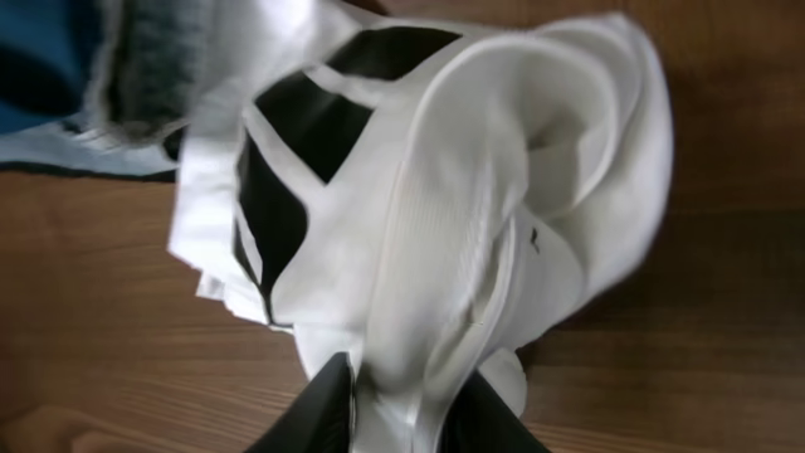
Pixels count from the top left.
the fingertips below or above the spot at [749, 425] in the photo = above
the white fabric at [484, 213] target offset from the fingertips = 17 millimeters right, then 39 millimeters up, then 4 millimeters forward
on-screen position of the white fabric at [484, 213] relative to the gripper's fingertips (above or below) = above
